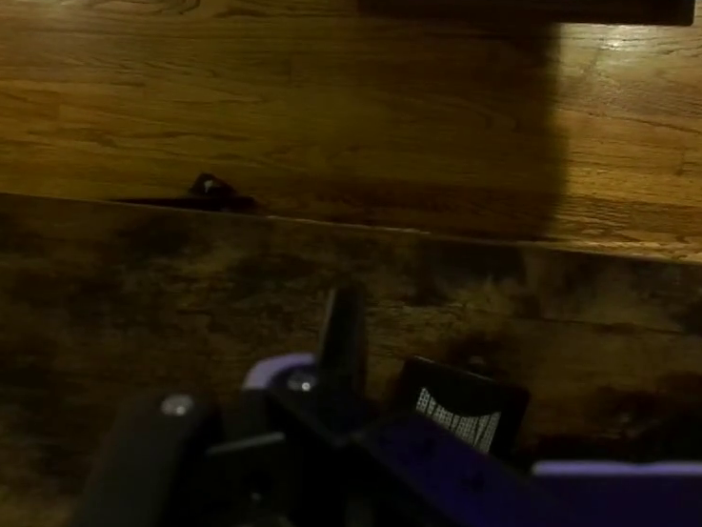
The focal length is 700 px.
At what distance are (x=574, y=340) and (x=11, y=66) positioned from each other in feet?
4.01

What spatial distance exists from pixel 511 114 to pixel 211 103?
0.54m

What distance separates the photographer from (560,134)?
1202mm

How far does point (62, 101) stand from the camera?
4.374 feet

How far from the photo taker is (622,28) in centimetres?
116.7

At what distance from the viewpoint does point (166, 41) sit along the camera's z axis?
4.233 feet

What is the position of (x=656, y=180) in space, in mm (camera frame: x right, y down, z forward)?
(541, -147, 1186)

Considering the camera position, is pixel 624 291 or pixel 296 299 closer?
pixel 624 291

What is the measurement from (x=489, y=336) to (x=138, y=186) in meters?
0.98

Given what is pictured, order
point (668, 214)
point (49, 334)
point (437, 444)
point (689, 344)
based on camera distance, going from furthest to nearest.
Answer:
point (668, 214) > point (49, 334) > point (689, 344) > point (437, 444)

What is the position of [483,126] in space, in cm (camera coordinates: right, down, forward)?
(23.5, -24.4, 121.9)

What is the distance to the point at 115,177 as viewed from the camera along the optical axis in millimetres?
1332

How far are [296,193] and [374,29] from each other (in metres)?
0.32

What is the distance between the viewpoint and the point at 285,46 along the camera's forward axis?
1257mm

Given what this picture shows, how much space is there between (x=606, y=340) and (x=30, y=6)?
1.24 metres

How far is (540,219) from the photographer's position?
122.2 cm

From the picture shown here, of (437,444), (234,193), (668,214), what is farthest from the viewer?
(234,193)

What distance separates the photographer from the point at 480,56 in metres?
1.21

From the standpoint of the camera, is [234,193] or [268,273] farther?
[234,193]

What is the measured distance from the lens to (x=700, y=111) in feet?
3.82

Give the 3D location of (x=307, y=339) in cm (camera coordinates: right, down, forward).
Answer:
(-3.1, 5.5, 51.5)

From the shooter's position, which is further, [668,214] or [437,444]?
[668,214]

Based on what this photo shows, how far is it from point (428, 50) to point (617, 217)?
17.67 inches
